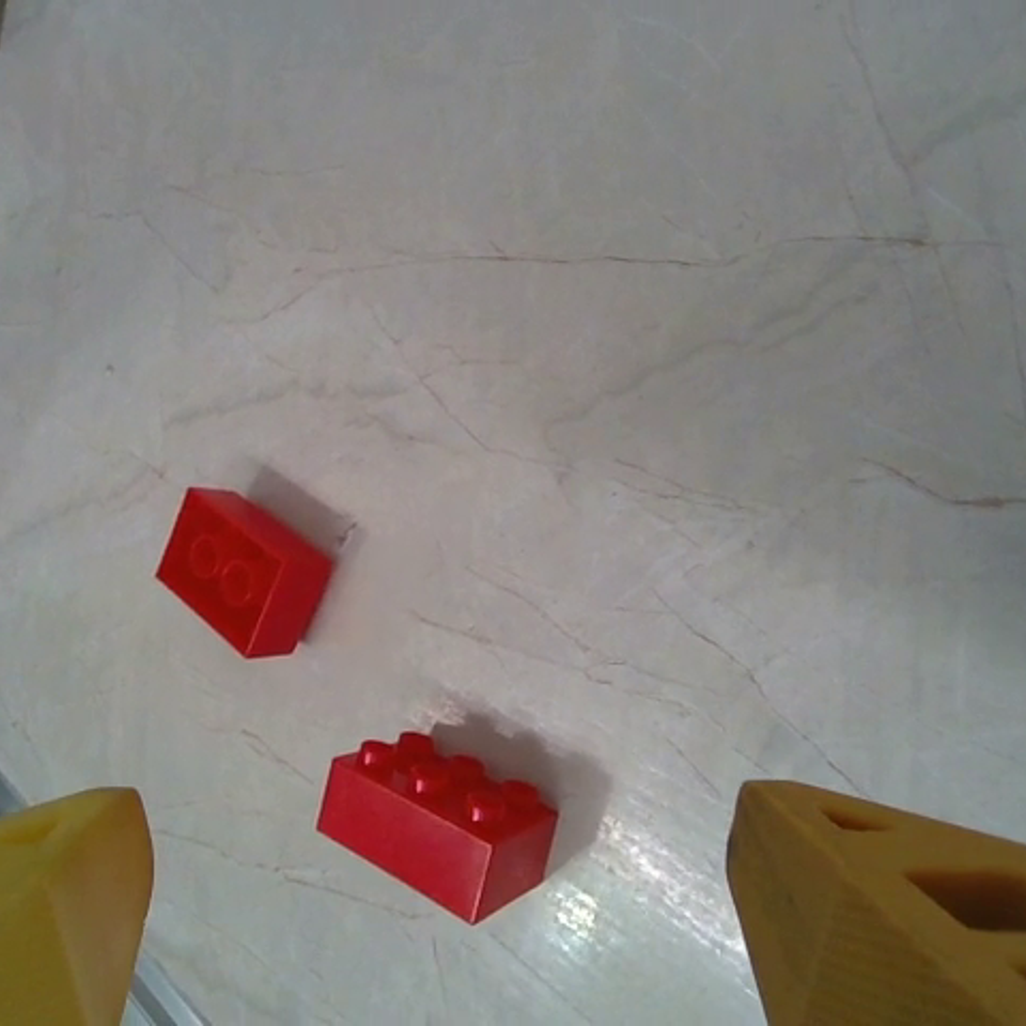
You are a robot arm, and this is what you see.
1. Report the longest visible dimension of the red lego at <464, 838>. Tell me briefly.
Roughly 5.6 cm.
2. Estimate the red lego at <464, 838>'s real width, not how big it looks in the image. Tell me briefly.
Around 3.3 cm across.
3. Please report the distance between the lens and the red lego at <464, 838>. Tell me briefly.
Its depth is about 18.2 cm.
